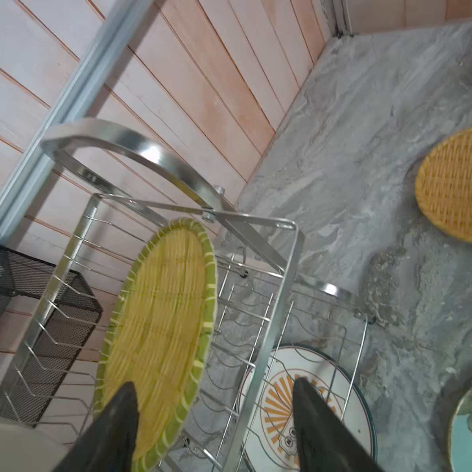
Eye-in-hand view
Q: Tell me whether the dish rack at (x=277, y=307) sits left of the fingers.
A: No.
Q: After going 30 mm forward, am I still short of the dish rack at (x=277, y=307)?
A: Yes.
